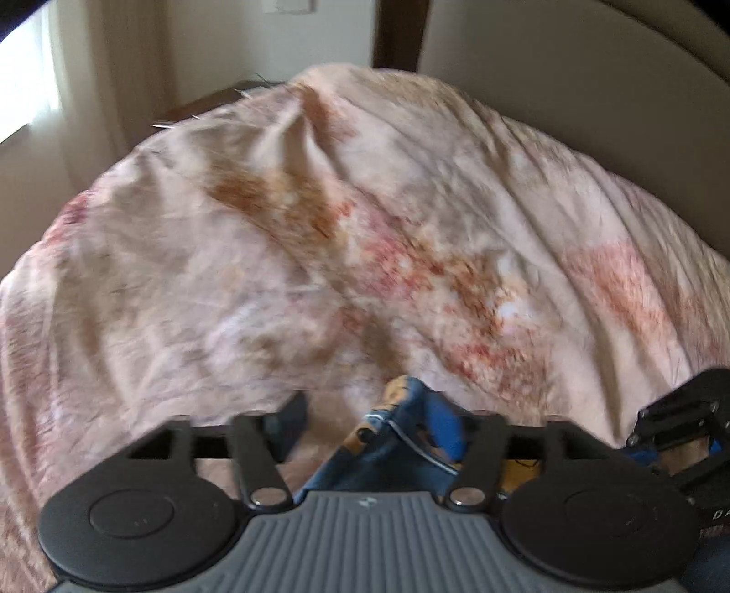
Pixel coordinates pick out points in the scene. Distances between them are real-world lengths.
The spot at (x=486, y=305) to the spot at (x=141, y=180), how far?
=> approx 29.2 cm
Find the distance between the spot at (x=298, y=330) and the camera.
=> Maybe 18.5 cm.
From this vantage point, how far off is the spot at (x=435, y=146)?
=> 32.9 cm, roughly.
